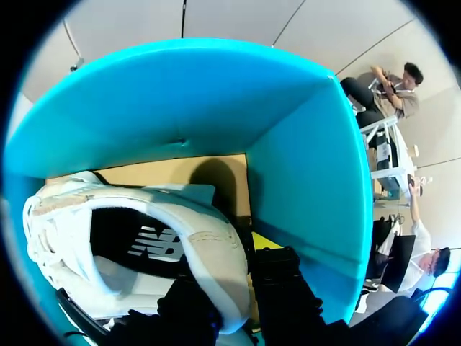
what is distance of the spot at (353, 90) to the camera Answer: About 85.6 cm from the camera.
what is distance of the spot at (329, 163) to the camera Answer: About 6.0 cm from the camera.
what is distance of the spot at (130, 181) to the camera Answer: About 13.7 cm from the camera.
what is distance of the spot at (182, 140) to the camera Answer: About 11.0 cm from the camera.
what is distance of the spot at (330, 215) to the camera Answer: About 6.2 cm from the camera.
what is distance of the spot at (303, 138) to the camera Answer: About 7.6 cm from the camera.
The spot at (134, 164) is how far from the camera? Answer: That's 14.0 cm.
